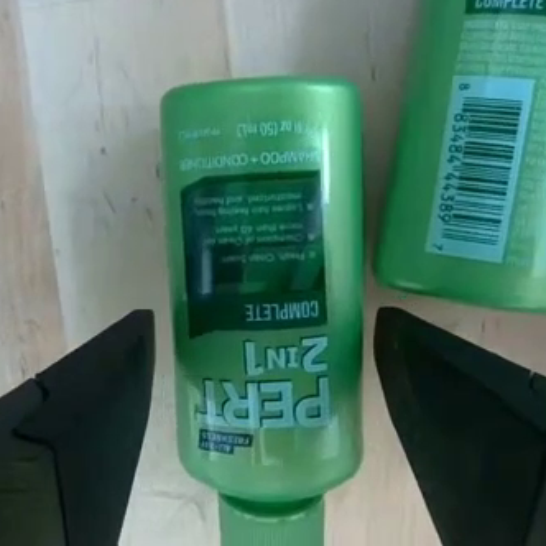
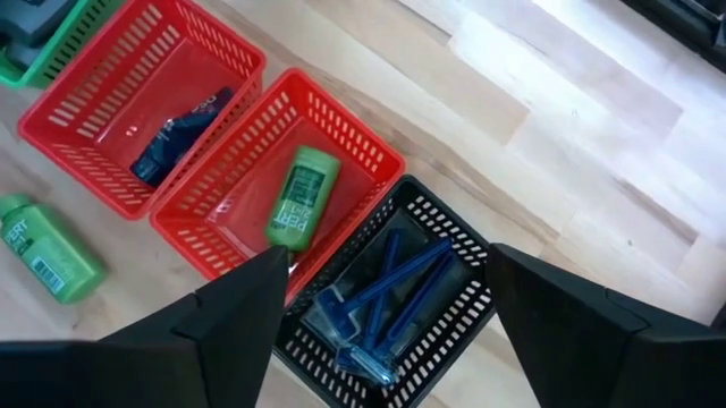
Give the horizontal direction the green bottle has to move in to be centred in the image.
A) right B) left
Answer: A)
